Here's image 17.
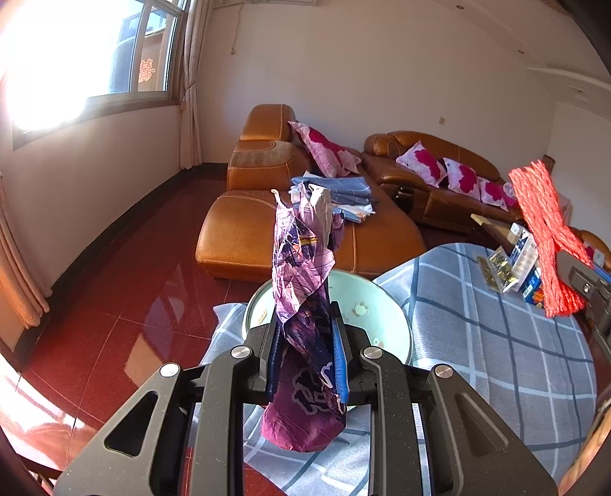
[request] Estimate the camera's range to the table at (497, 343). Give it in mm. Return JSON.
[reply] {"result_mm": 257}
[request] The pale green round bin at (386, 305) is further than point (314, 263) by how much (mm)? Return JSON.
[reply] {"result_mm": 236}
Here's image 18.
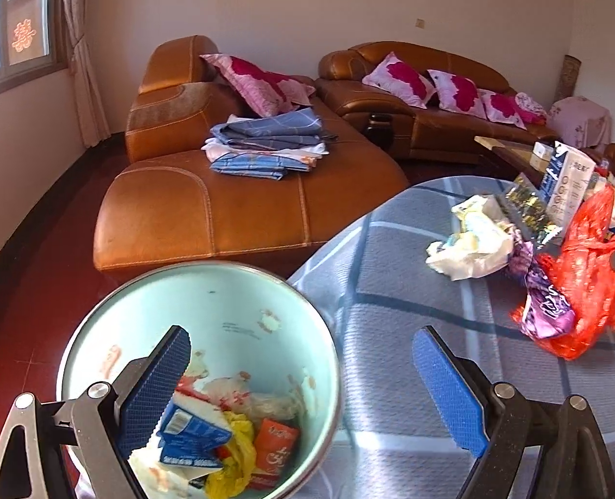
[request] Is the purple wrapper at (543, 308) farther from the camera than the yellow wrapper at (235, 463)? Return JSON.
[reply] {"result": false}
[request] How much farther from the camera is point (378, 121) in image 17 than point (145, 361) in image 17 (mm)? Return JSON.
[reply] {"result_mm": 1629}
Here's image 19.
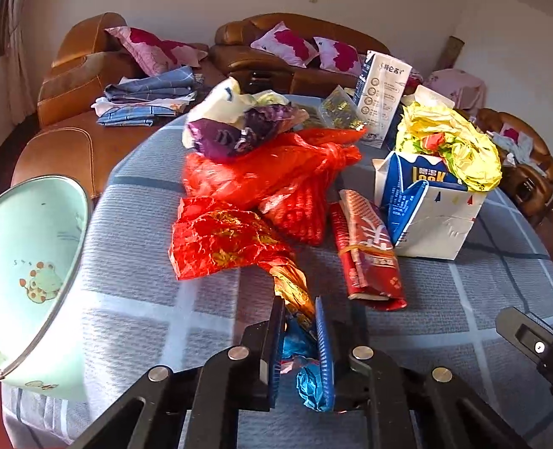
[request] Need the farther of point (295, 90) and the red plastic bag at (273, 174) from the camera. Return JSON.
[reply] {"result": "point (295, 90)"}
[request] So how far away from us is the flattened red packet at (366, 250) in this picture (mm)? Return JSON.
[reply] {"result_mm": 165}
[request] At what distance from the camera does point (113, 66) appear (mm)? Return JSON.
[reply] {"result_mm": 855}
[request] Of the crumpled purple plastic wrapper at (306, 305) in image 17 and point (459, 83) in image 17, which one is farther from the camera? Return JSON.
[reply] {"result": "point (459, 83) in image 17"}
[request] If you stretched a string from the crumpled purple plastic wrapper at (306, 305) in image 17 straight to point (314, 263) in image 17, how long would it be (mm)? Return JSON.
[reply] {"result_mm": 19}
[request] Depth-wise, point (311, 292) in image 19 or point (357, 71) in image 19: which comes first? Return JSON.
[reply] {"result": "point (311, 292) in image 19"}
